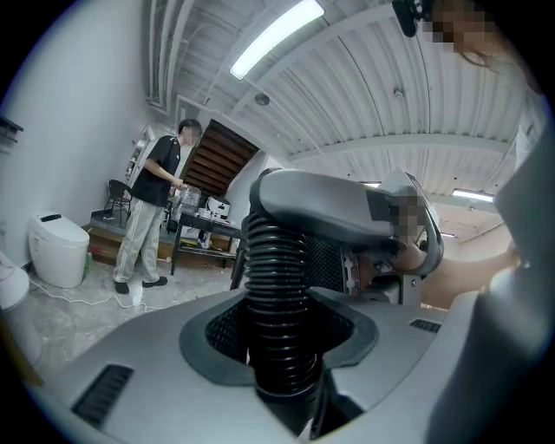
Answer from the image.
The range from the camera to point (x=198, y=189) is 2.8 meters.
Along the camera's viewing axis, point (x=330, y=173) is 3.3 meters out.
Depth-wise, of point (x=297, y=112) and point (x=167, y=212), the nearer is point (x=297, y=112).
